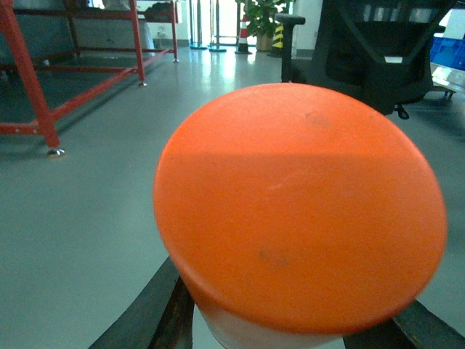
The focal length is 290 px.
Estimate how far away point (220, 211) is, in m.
0.07
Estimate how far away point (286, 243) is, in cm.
6.3
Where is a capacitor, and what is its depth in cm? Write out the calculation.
Pixel: (297, 206)
Edges: (245, 88), (354, 332)
Size in pixels = √((354 - 245)² + (332 - 88)²) = 267 px
Real size ≈ 6.1 cm
Distance = focal length · real size / size in pixels = 290 · 6.1 / 267 = 6.6 cm
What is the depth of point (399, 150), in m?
0.07
